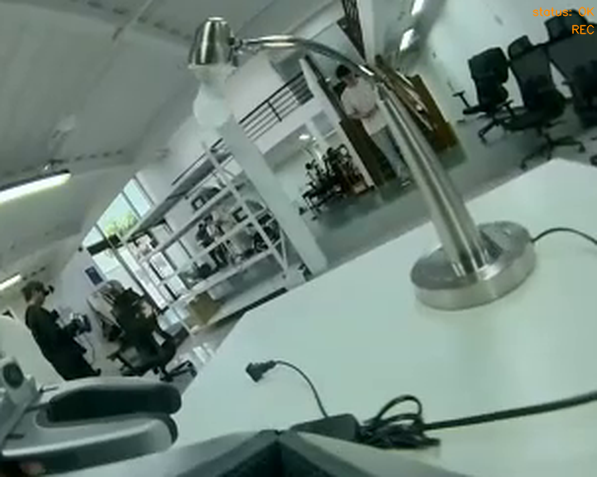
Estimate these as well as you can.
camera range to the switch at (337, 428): 19.3 centimeters
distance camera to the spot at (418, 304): 35.6 centimeters
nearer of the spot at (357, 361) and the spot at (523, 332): the spot at (523, 332)
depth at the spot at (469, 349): 23.9 centimeters
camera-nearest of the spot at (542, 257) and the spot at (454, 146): the spot at (542, 257)
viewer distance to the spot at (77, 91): 225.9 centimeters
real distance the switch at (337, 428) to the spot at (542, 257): 28.9 centimeters
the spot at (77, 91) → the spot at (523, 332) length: 333.2 centimeters
